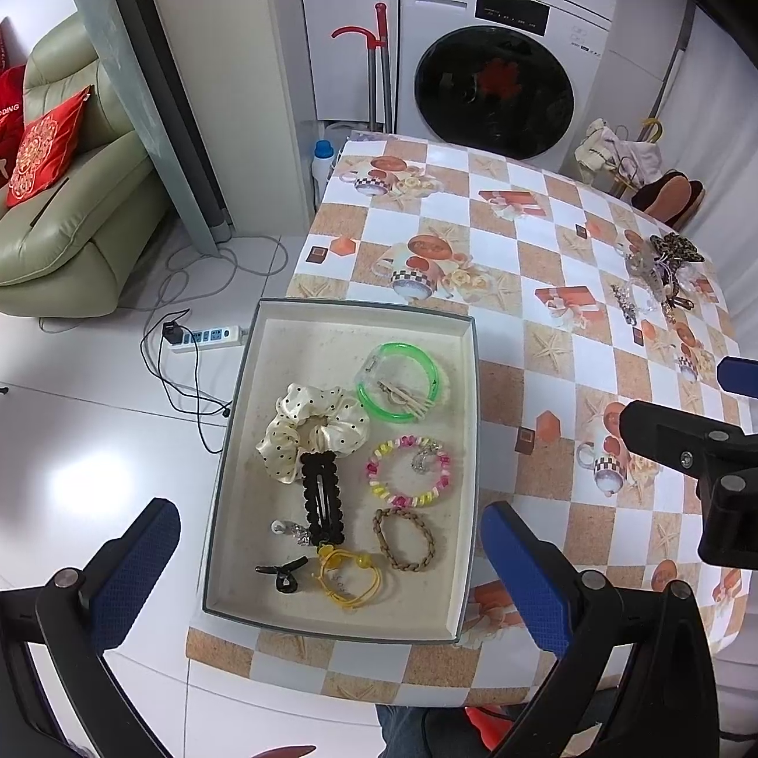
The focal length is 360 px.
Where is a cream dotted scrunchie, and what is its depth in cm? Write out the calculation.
Position in the image: (309, 428)
Endpoints: (288, 385), (321, 452)
Span in the image = sqrt((321 - 288)^2 + (452 - 385)^2) = 75 px
Actual span: about 6.1 cm
Distance = focal length * actual span / span in the image = 360 * 6.1 / 75 = 29.3 cm
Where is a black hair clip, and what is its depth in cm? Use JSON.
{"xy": [320, 496], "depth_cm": 28.8}
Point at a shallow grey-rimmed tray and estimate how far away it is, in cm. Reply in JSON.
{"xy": [467, 420], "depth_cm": 31.6}
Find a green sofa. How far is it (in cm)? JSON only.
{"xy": [62, 221], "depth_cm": 57.6}
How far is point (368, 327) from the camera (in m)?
0.359
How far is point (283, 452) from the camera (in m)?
0.272
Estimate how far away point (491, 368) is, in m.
0.339
